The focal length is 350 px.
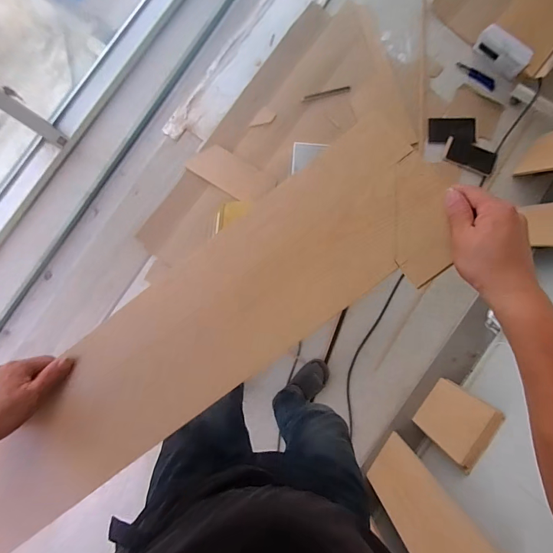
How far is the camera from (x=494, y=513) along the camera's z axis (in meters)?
0.953

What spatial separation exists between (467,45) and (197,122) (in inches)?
46.42

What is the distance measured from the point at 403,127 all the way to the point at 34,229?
1.578 metres

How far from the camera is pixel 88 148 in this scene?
147.7cm

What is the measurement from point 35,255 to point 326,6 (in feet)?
5.376

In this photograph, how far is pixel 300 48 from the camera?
1.421 m

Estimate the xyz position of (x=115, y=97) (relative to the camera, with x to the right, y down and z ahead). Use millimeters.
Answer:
(-662, -742, 1498)

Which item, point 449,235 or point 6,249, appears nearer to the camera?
point 449,235

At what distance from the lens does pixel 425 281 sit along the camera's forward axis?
381mm

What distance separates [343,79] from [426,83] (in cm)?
33.8

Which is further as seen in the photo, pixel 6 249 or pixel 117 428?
pixel 6 249

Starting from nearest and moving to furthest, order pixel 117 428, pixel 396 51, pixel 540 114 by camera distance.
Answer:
pixel 117 428, pixel 540 114, pixel 396 51

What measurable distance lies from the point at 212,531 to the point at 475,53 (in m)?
1.825

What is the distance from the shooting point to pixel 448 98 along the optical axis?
54.70 inches

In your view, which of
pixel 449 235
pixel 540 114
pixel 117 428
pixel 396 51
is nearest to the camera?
pixel 449 235

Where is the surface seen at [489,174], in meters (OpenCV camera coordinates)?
(0.897, -0.426, 1.407)

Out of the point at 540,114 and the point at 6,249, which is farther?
the point at 6,249

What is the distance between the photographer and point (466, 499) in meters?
1.039

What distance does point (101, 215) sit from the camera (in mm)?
1432

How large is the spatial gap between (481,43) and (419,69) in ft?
0.858

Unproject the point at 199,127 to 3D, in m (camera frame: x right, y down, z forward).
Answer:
(-0.306, -0.603, 1.444)

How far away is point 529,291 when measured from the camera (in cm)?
31.4

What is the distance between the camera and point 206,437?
2.042 ft
